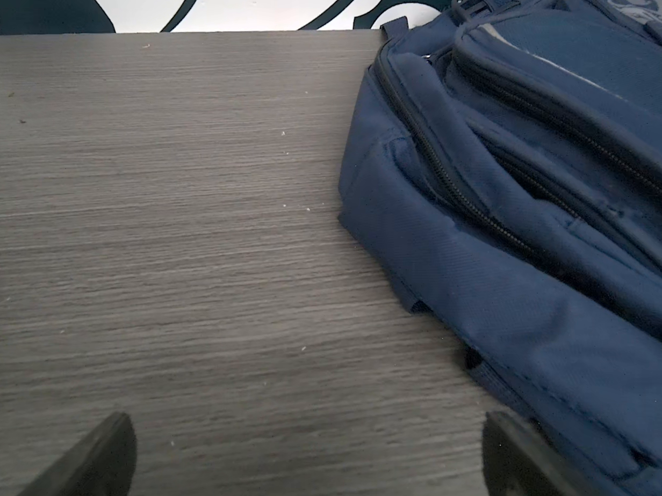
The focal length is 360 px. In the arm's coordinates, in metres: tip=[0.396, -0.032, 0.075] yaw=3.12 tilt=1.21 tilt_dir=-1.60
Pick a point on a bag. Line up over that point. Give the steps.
Bag: at (572, 184)
Where the gripper would land: (297, 487)
Gap right in the image ~ 0.117 m
Gap up in the image ~ 0.093 m
Image right, in the arm's axes = (cos(yaw), sin(yaw)) = (cos(3.12), sin(3.12)) = (-1.000, 0.022)
Image up, in the arm's axes = (-sin(yaw), cos(yaw)) = (-0.022, -1.000)
Move = gap right * image right + gap up * image up = 0.117 * (-1.000, 0.022) + 0.093 * (-0.022, -1.000) = (-0.119, -0.090) m
Target = tip + move = (0.396, -0.032) + (-0.119, -0.090) = (0.277, -0.122) m
Length of the move = sqrt((-0.119)**2 + (-0.090)**2) = 0.149 m
Already lined up (within 0.02 m)? 0.149 >= 0.02, so no
